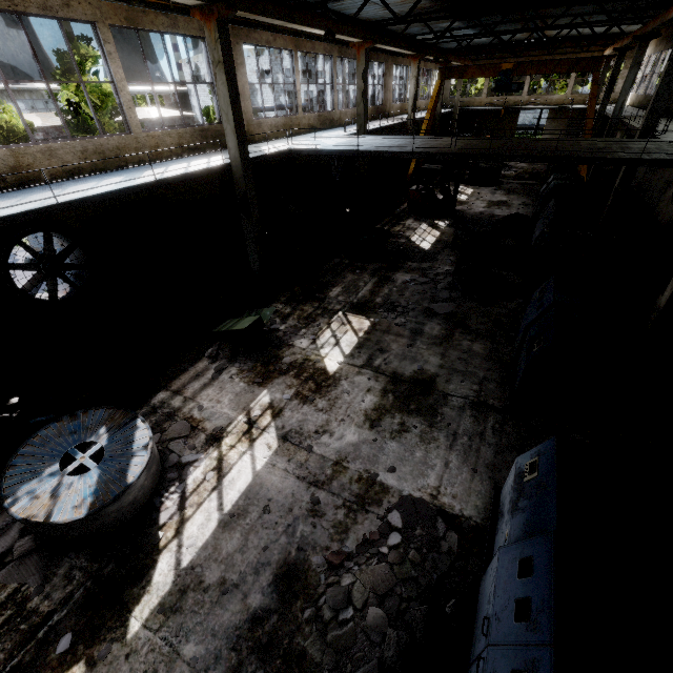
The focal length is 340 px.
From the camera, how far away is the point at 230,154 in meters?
11.0

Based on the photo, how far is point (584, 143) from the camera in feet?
39.6

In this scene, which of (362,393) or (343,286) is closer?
(362,393)

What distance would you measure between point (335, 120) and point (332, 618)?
23865 millimetres

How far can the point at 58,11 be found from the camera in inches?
333

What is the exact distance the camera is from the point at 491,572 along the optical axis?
14.1ft

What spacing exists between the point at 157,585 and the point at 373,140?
16624 millimetres

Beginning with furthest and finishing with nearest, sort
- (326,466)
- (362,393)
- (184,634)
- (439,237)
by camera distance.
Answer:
(439,237)
(362,393)
(326,466)
(184,634)

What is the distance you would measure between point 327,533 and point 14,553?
4.95 metres

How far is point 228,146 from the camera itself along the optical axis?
10.9 meters

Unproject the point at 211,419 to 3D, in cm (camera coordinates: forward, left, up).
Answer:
(750, 278, -184)

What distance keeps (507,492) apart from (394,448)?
211 cm

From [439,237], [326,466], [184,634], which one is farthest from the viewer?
[439,237]

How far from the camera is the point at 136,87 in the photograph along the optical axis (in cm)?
6706

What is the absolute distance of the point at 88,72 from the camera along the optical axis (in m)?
23.5

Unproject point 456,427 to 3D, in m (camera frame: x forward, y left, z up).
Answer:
(7.09, -2.54, -1.92)

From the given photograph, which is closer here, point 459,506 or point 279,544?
point 279,544

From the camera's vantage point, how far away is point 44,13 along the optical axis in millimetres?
8250

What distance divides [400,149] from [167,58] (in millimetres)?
8364

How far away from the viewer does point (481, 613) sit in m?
4.25

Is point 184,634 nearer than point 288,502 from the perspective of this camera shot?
Yes

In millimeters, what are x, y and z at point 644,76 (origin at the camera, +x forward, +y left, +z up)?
(28625, -26165, 22140)

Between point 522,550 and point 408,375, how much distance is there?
478 centimetres
